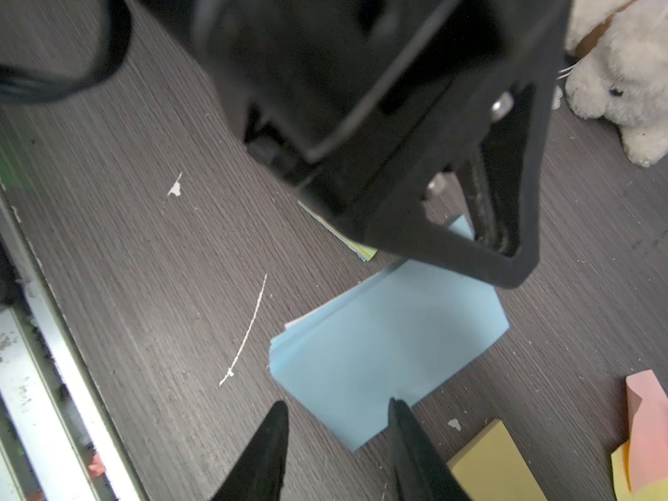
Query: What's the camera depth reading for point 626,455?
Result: 21.8 cm
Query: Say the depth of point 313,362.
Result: 8.8 cm
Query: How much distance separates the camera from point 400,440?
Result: 7.9 cm
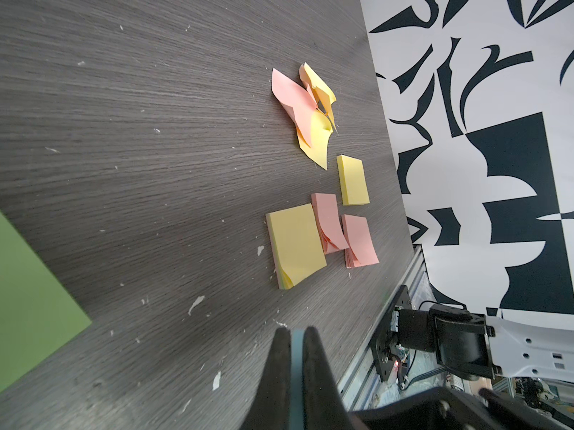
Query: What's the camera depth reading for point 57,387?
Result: 12.9 cm
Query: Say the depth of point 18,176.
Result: 12.6 cm
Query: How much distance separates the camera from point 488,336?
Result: 34.4 cm
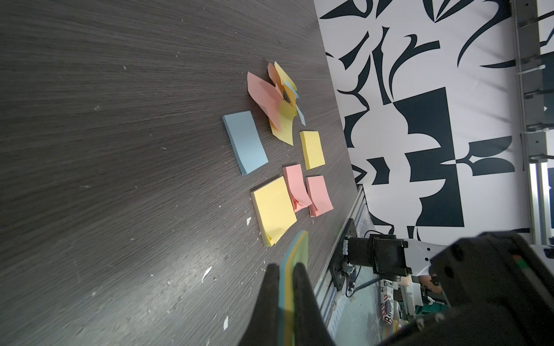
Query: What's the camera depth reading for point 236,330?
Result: 22.0 cm
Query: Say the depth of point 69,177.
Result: 13.1 cm
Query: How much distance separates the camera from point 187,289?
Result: 18.3 cm
